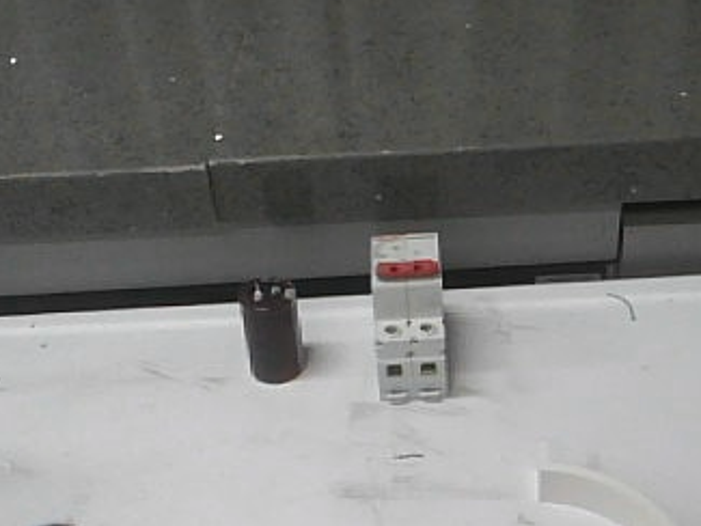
As far as I can tell, pixel (x=678, y=136) is 21.9 inches from the camera.
Pixel (x=234, y=389) is at a depth of 22.3 inches.
Straight-line distance, pixel (x=234, y=389) to pixel (x=482, y=430): 5.3 inches.
Seen from the camera, pixel (x=326, y=505) lies at a depth of 19.5 inches.
